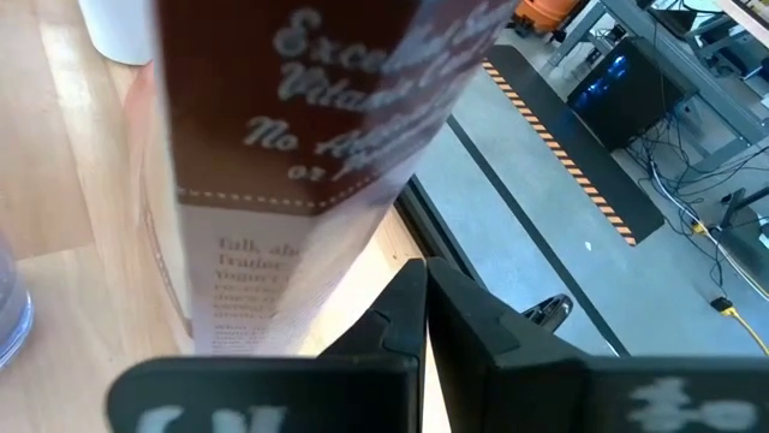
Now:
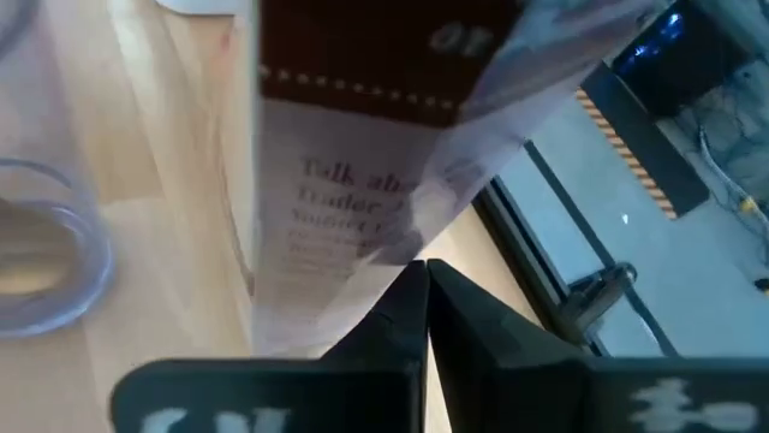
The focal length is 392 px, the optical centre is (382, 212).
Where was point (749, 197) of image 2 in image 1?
[699, 222]
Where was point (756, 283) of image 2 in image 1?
[712, 303]
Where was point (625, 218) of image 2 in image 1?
[588, 245]
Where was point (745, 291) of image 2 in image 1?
[703, 312]
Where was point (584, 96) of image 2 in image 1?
[543, 130]
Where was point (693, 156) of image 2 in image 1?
[646, 185]
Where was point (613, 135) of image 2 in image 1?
[572, 166]
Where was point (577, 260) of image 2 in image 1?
[544, 288]
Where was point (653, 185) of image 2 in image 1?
[611, 213]
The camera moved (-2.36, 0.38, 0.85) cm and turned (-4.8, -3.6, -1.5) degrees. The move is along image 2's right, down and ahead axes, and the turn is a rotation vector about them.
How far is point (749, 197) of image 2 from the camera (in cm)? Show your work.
Same point in image 1: (699, 222)
Lens distortion: small
Without the rotation = (699, 222) rotated by (4.8, 3.6, 1.5) degrees = (742, 198)
Parallax in x = 742 − 749 = -7 px, too small to triangulate
Depth ≈ 212.6 cm
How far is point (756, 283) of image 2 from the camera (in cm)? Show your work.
Same point in image 1: (712, 303)
Lens distortion: small
Without the rotation = (712, 303) rotated by (4.8, 3.6, 1.5) degrees = (748, 282)
Parallax in x = 748 − 756 = -8 px, too small to triangulate
Depth ≈ 177.7 cm
